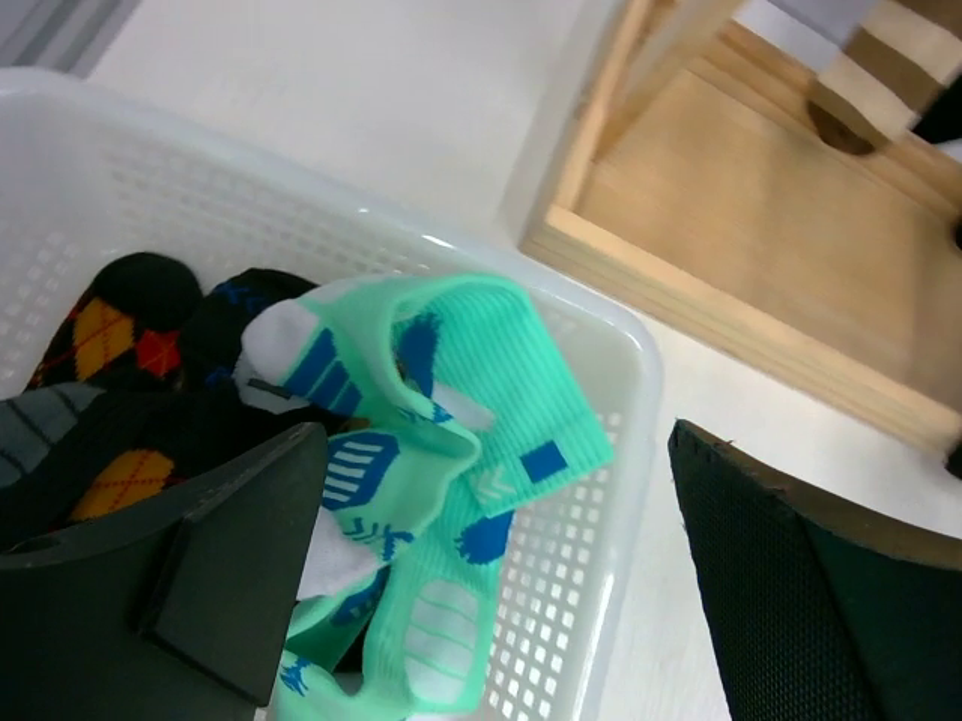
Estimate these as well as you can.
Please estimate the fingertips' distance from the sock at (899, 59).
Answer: 442 millimeters
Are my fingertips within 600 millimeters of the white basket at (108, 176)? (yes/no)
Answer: yes
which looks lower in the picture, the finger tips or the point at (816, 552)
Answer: the point at (816, 552)
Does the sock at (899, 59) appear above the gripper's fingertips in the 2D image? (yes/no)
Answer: yes
